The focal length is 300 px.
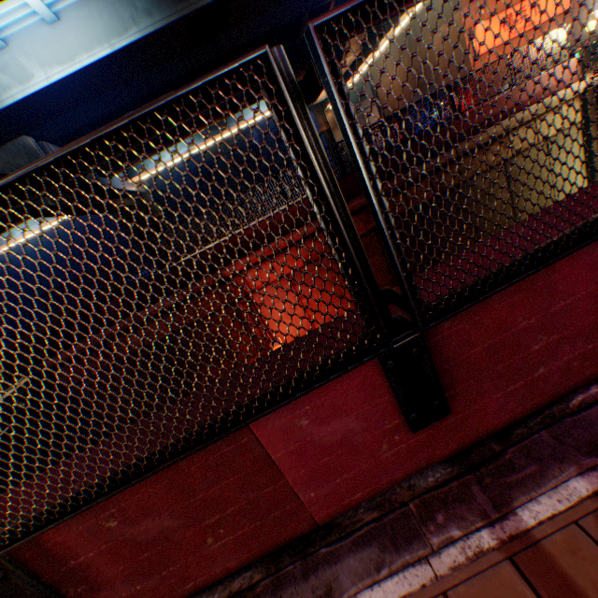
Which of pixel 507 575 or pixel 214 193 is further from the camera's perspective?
pixel 214 193

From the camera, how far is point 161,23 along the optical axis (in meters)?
9.60

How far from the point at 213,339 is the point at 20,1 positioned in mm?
11624

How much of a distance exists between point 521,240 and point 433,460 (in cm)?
143

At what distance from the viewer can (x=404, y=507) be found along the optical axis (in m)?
1.72

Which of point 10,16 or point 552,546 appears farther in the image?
point 10,16

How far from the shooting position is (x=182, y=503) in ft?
5.32

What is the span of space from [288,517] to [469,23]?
2613cm

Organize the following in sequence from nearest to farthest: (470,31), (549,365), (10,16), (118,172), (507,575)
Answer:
(507,575)
(549,365)
(10,16)
(470,31)
(118,172)

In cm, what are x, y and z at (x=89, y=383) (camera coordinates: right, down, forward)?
(-854, 344, 1218)

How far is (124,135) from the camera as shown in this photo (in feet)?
3.12

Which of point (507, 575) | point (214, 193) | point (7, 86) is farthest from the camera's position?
point (214, 193)

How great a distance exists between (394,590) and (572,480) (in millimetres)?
1054

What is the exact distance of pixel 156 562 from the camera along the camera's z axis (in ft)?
5.63

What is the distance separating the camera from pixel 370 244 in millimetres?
12461

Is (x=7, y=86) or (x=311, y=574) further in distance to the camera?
(x=7, y=86)

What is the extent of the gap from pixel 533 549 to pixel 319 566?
1.06 meters

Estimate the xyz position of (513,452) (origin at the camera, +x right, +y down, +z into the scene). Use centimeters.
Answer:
(123, 88, 171)

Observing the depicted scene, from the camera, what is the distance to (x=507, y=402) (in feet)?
5.92

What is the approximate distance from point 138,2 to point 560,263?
13564 millimetres

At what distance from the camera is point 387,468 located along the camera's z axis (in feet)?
5.90

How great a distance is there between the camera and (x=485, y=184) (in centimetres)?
1252

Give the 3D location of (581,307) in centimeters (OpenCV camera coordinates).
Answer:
(159, 5, 168)
